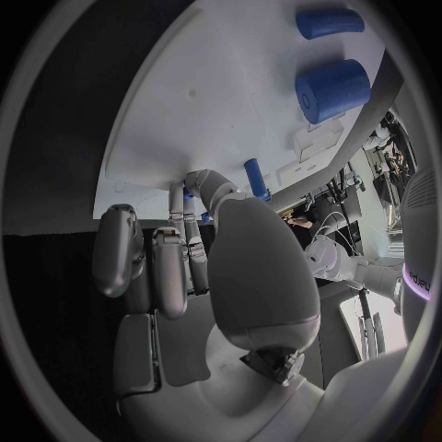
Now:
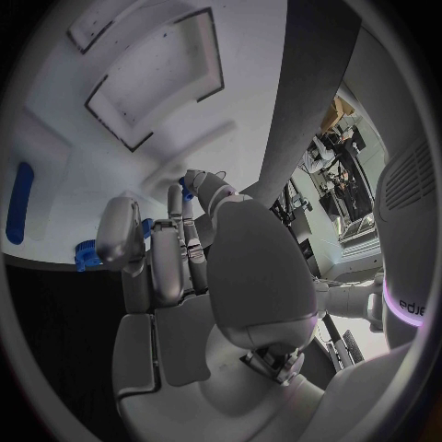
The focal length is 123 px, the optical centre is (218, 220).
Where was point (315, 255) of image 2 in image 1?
[362, 241]
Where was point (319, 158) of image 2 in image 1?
[375, 135]
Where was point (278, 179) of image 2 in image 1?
[338, 164]
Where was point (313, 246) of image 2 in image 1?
[361, 231]
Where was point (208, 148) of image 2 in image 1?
[315, 156]
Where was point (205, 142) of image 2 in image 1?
[315, 154]
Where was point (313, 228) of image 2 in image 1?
[364, 211]
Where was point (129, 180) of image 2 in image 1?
[276, 168]
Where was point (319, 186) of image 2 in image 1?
[373, 166]
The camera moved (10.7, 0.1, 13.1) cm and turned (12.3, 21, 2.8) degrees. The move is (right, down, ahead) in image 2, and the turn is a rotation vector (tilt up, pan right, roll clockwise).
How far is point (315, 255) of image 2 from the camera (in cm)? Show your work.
In image 1: (362, 241)
Lens distortion: too large to triangulate
Depth ≈ 256.2 cm
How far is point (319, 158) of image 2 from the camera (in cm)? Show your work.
In image 1: (375, 135)
Lens distortion: too large to triangulate
Depth ≈ 192.5 cm
